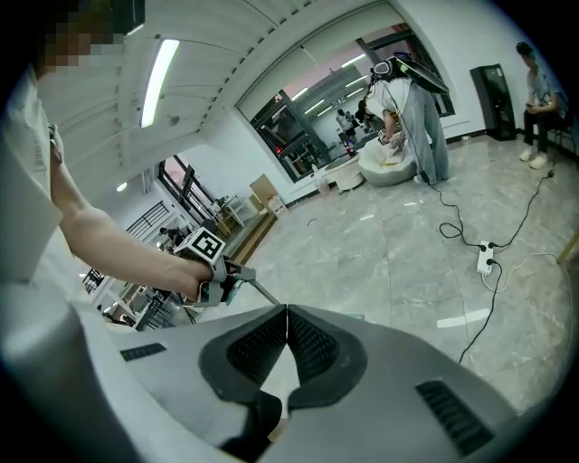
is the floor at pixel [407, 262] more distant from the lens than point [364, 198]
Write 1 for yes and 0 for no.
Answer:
0
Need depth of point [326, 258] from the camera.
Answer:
About 123.9 cm
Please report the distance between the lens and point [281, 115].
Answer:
About 211.9 cm
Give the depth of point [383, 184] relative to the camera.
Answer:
About 143.0 cm
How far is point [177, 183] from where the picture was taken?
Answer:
About 462.2 cm
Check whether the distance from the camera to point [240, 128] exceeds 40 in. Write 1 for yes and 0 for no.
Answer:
1
